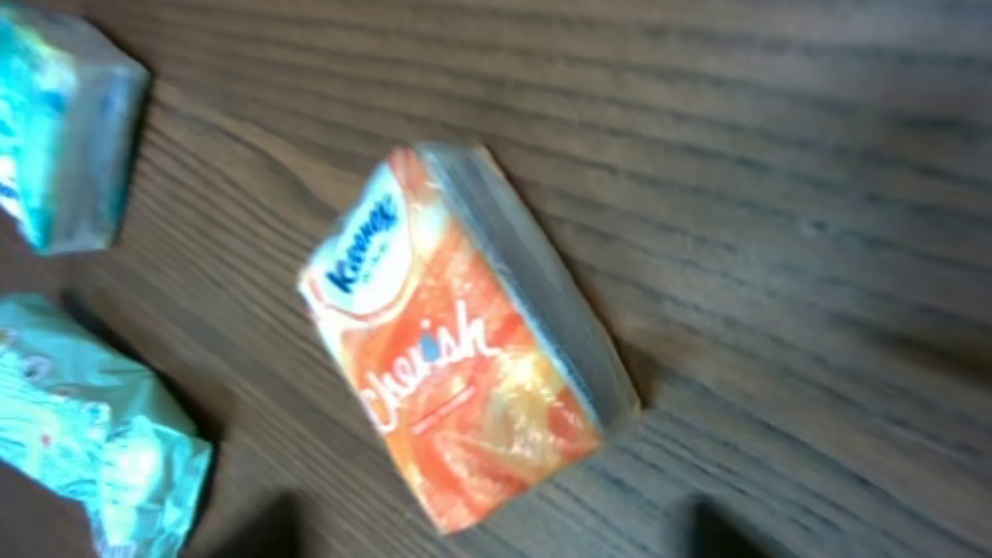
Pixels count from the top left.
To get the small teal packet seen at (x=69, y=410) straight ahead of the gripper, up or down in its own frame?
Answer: Down
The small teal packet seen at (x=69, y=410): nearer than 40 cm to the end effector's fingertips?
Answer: Yes
